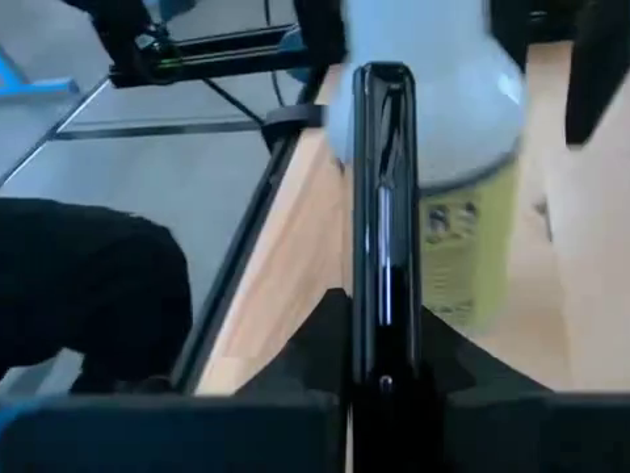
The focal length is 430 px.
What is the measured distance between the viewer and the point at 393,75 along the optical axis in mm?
86

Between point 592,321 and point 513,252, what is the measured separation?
54 mm

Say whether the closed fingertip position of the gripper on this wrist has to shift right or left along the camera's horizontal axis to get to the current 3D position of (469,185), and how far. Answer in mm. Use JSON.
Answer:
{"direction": "right", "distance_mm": 36}

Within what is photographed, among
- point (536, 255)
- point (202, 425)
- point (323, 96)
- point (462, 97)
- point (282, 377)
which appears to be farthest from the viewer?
point (323, 96)

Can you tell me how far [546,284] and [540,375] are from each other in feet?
0.172

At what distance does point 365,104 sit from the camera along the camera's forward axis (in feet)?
0.280

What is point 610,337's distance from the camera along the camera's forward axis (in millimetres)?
196

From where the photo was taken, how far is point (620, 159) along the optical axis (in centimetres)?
26.6

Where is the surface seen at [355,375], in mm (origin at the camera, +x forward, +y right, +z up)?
(73, 7, -24)

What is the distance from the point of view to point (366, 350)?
74mm

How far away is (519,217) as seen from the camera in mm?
256

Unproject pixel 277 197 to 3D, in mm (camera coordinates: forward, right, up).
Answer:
(319, -28, 29)

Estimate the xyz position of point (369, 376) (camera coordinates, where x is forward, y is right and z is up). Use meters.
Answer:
(0.073, 0.009, -0.024)

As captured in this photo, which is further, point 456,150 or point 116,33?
point 116,33

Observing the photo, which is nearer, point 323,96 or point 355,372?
point 355,372

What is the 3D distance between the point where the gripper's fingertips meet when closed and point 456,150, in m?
0.060

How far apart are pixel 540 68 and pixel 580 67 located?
22.4 cm

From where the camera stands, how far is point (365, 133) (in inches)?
3.31

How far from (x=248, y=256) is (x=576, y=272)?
0.636 ft

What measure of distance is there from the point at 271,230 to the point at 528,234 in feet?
0.538

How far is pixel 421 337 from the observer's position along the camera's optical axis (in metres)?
0.073

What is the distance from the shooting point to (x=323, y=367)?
65 mm

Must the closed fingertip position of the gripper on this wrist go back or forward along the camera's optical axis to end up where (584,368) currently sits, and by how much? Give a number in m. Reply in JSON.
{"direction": "forward", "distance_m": 0.081}

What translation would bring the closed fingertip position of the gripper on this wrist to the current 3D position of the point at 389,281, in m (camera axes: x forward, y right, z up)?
(-0.032, 0.000, 0.011)

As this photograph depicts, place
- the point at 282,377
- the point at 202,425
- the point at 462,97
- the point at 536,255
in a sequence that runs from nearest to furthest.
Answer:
the point at 202,425 → the point at 282,377 → the point at 462,97 → the point at 536,255

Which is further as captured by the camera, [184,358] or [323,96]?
[323,96]

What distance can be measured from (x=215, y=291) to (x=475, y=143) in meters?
0.190
